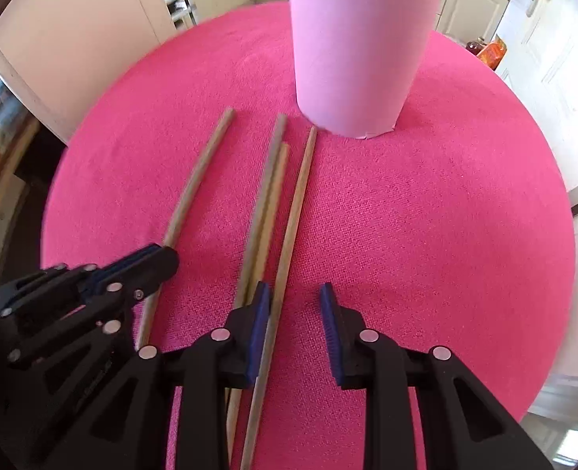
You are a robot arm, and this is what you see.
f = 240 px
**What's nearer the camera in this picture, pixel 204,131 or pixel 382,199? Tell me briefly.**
I'd say pixel 382,199.

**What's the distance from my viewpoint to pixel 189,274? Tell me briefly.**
13.4 cm.

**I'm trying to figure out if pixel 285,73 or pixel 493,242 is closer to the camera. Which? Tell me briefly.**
Should be pixel 493,242.

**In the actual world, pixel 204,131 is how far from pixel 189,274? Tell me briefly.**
Around 10.5 cm, point to point.

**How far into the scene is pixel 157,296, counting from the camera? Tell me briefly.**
The camera is 13.1 cm from pixel 157,296.

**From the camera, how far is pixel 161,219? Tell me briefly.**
14.5 cm.

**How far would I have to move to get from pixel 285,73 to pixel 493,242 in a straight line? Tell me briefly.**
It's about 21.1 cm.

